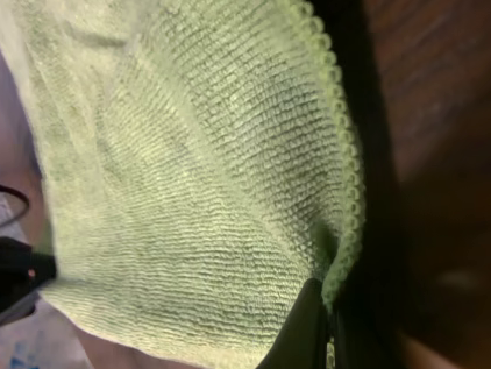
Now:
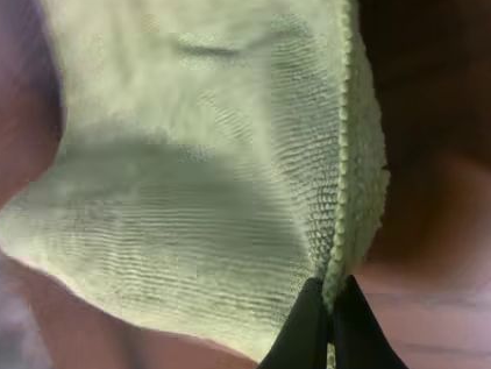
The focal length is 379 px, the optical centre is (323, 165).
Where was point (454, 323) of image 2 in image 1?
out of view
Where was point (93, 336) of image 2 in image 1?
out of view
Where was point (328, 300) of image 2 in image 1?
on the gripper
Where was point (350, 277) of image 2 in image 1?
on the gripper
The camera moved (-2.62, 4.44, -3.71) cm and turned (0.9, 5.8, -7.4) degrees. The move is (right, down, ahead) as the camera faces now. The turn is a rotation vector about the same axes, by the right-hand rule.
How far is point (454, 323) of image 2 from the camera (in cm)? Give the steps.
Match in image 1: out of view, so can't triangulate
Estimated depth ≈ 12.9 cm
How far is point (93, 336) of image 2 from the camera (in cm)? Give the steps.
Match in image 1: out of view, so can't triangulate
Estimated depth ≈ 46.6 cm
